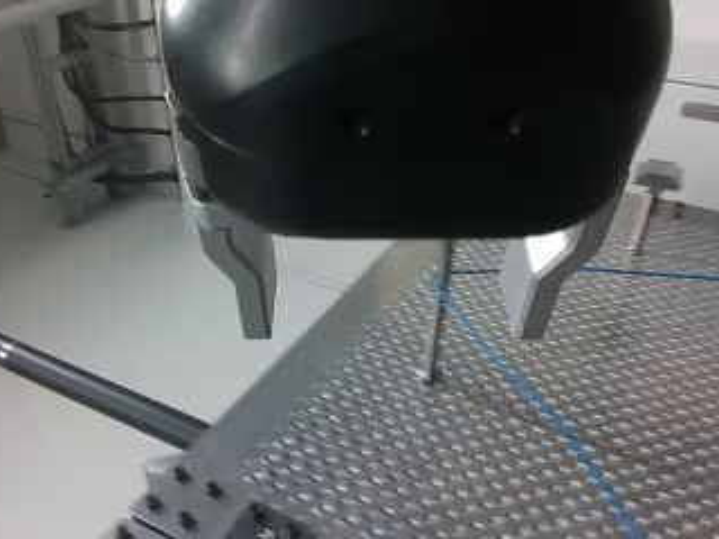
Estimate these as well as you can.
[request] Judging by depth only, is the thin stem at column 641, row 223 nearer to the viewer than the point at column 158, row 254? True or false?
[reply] true
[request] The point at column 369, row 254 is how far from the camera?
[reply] 1.77m
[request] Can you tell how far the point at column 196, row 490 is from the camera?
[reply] 0.49m
